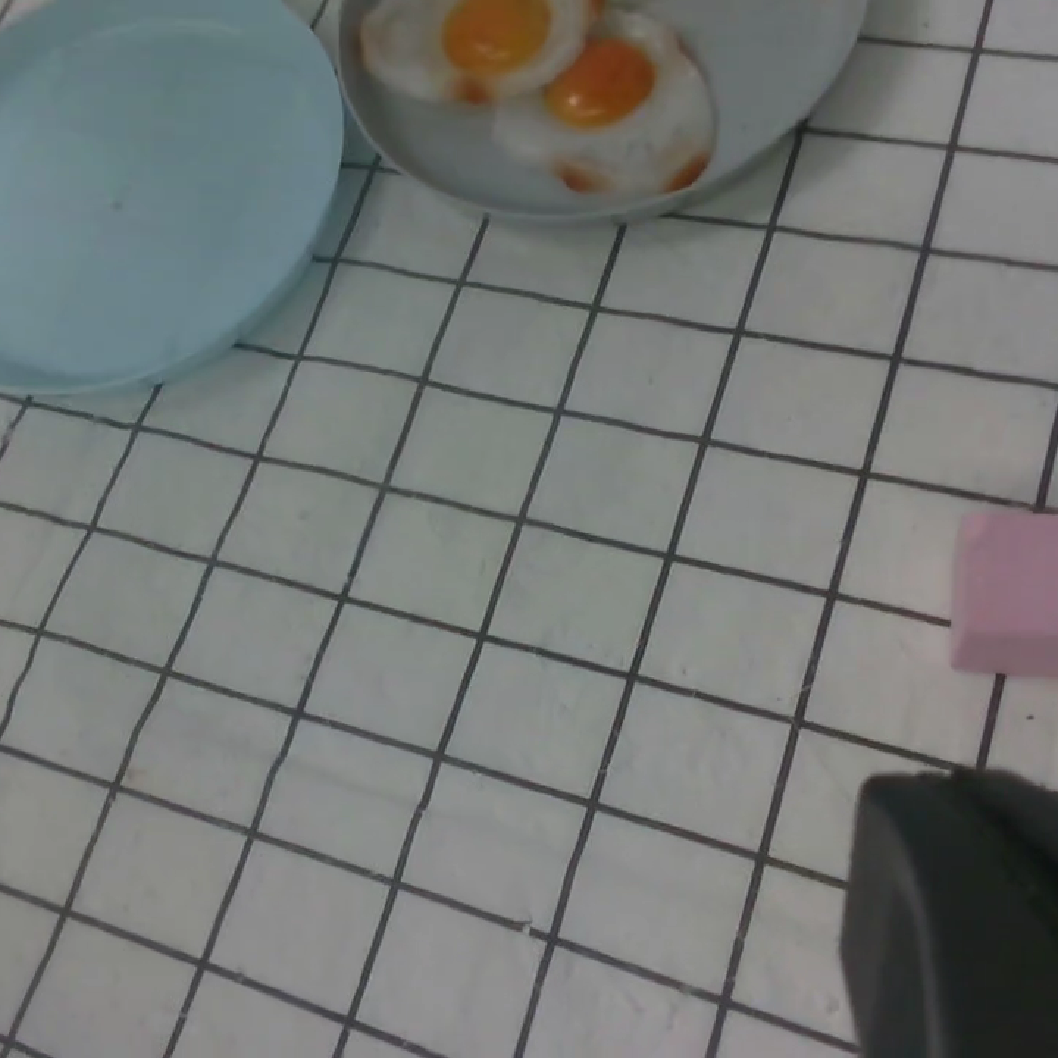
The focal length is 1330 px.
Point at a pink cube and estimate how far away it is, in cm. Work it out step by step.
Pixel: (1036, 560)
Edge pixels: (1030, 674), (1040, 515)
Apparent span = √((1040 − 1030)² + (674 − 515)²) = 159 px
Real span ≈ 4.3 cm
Distance = focal length × real span ÷ apparent span = 1330 × 4.3 ÷ 159 = 36.0 cm
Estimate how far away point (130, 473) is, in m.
0.463
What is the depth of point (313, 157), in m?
0.488
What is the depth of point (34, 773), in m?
0.428
